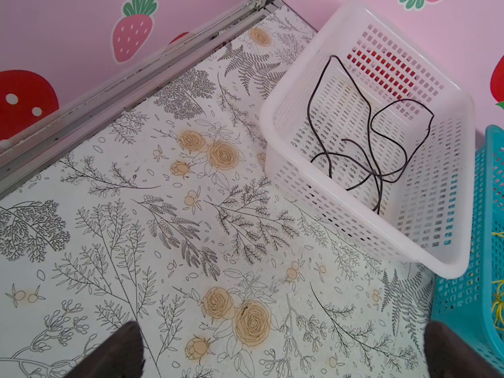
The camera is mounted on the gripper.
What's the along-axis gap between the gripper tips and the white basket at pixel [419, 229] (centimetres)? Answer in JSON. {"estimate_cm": 23.4}
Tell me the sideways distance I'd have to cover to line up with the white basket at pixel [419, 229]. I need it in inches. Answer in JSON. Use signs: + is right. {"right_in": 6.9}
